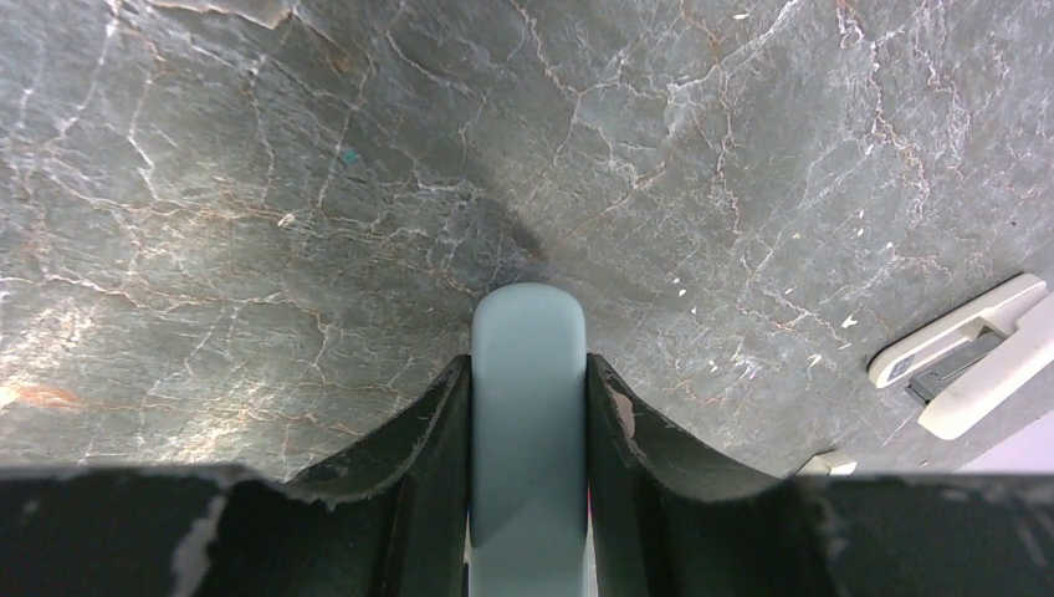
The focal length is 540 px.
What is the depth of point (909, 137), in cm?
17.0
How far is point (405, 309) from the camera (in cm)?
13.5
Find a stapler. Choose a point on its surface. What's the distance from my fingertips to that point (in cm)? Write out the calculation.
Where the fingertips would meet: pixel (528, 367), depth ≈ 14.9 cm
Stapler: pixel (971, 357), depth ≈ 27.4 cm
Ahead = object depth - fingertip depth = 27.4 - 14.9 = 12.5 cm
Right of the fingertips ≈ 22.6 cm
Down from the fingertips ≈ 1.1 cm
Distance = √(ahead² + right² + down²) = √(12.5² + 22.6² + 1.1²) = 25.8 cm
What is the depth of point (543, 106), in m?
0.113
